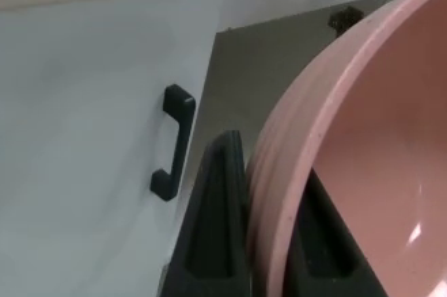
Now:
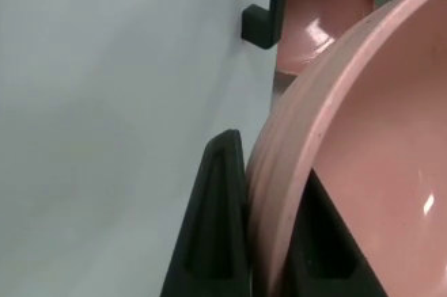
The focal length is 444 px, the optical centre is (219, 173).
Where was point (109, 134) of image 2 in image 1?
[38, 247]
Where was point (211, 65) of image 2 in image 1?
[124, 205]
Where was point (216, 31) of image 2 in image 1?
[132, 184]
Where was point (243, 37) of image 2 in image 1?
[151, 189]
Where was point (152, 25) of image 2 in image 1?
[87, 178]
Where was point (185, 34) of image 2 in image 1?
[109, 185]
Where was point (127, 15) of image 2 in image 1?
[70, 172]
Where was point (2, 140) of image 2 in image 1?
out of view
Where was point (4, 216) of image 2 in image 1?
out of view
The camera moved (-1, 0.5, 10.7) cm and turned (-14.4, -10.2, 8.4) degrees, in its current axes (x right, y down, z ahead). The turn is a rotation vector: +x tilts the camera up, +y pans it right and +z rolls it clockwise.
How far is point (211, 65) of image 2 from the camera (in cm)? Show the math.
In image 1: (124, 205)
Lens distortion: small
With the camera's turn undone = (124, 205) rotated by (14.4, 10.2, -8.4) degrees = (201, 101)
Shift in y = 101 - 65 = 36 px
Pixels from centre = 101 - 173 = -72 px
Depth = (focal length * move down - pixels from centre * move ahead) / shift = (444 * 0.5 - (-72) * 10.7) / 36 = (222 - (-770.4)) / 36 = 992.4 / 36 = 27.6 cm
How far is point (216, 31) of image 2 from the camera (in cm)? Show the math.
In image 1: (132, 184)
Lens distortion: small
With the camera's turn undone = (132, 184) rotated by (14.4, 10.2, -8.4) degrees = (205, 79)
Shift in y = 79 - 31 = 48 px
Pixels from centre = 79 - 173 = -94 px
Depth = (focal length * move down - pixels from centre * move ahead) / shift = (444 * 0.5 - (-94) * 10.7) / 48 = (222 - (-1005.8)) / 48 = 1227.8 / 48 = 25.6 cm
